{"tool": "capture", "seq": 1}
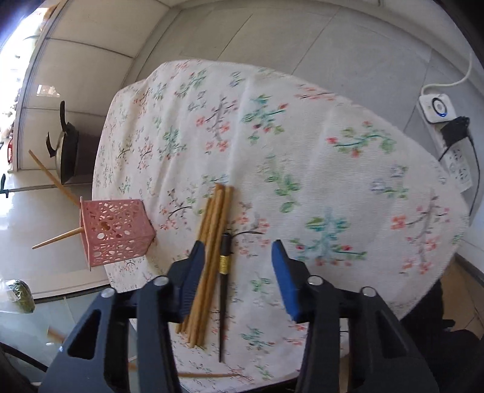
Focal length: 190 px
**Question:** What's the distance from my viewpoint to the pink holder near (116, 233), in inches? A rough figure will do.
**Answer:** 8

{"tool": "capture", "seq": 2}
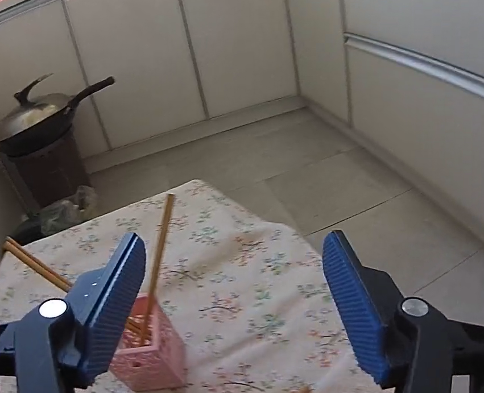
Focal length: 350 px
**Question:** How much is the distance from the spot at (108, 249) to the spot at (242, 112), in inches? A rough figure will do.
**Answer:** 39

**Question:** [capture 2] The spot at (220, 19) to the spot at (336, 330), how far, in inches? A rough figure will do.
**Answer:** 45

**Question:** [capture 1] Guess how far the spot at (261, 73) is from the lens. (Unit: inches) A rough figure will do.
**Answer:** 6

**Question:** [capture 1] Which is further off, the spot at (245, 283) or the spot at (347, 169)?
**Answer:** spot at (245, 283)

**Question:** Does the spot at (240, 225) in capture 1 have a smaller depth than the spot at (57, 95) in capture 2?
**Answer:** yes

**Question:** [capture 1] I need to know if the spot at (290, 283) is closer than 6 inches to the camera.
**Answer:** yes

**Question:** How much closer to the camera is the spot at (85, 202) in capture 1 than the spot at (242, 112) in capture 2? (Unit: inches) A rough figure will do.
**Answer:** 49

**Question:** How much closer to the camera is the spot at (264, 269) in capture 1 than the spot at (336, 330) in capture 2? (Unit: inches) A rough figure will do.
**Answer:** 10

